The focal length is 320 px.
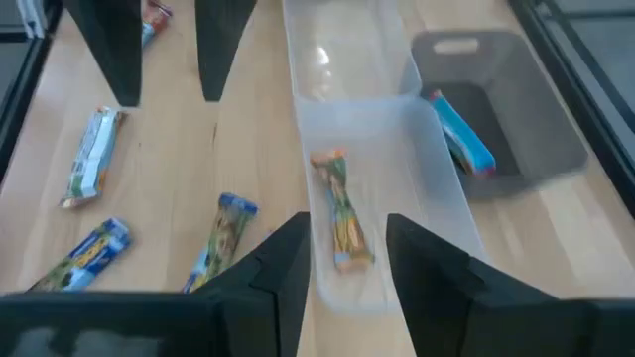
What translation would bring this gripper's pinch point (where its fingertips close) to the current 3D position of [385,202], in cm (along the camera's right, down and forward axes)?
(6.8, 0.9, 26.0)

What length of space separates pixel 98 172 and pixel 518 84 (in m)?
0.51

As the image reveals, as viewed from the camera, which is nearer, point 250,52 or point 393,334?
point 393,334

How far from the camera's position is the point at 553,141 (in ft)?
1.15

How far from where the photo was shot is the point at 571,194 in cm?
38.7

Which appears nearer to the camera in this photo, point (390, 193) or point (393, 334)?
point (393, 334)

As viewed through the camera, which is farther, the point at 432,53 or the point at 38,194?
the point at 432,53

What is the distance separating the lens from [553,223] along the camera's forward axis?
36.9cm

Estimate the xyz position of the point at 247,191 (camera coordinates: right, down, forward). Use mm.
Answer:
(-80, 15, 365)

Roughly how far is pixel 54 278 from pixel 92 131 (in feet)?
0.55

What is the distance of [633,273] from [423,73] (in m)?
0.33

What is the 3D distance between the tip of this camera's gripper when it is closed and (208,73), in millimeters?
109

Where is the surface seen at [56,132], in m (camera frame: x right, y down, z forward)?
(-0.320, -0.057, 0.388)

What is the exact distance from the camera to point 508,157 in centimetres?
40.5

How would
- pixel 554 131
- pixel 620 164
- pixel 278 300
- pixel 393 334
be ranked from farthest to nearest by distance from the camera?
pixel 620 164 > pixel 554 131 > pixel 393 334 > pixel 278 300

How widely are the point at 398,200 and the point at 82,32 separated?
1.033 ft

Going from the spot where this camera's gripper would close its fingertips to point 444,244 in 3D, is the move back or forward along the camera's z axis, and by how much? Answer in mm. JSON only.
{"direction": "back", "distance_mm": 28}

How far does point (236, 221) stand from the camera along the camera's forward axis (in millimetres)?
334

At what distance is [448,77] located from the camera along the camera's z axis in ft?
1.48

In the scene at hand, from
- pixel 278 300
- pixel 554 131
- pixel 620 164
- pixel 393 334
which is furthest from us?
pixel 620 164

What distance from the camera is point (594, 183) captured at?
0.40m

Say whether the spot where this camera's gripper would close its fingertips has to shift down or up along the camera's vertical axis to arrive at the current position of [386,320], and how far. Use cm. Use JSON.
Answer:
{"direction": "down", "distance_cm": 12.0}

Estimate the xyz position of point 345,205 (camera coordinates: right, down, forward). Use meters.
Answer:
(0.030, 0.028, 0.337)

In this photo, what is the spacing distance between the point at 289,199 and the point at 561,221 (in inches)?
12.53

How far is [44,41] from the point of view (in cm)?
45.6

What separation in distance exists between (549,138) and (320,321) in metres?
0.32

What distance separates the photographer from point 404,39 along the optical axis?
19.60 inches
